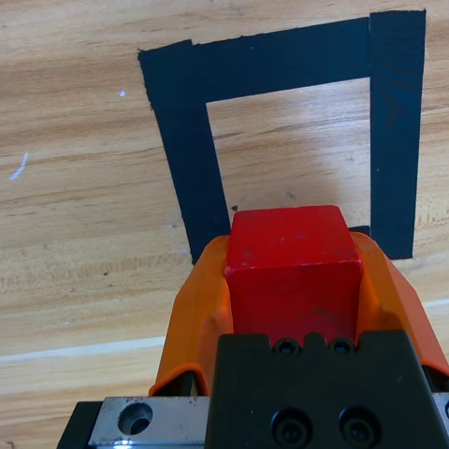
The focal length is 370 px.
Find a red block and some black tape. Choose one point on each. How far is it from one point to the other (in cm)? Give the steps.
Red block: pixel (293, 262), depth: about 11.1 cm
Black tape: pixel (187, 75), depth: about 13.4 cm
Offset in the image plane: about 7.6 cm
Depth offset = 13.4 - 11.1 = 2.3 cm
Distance = sqrt(offset in the image plane^2 + depth offset^2) = sqrt(7.6^2 + 2.3^2) = 7.9 cm
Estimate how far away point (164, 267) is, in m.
0.17
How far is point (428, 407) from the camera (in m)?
0.06
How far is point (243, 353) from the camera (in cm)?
7.6
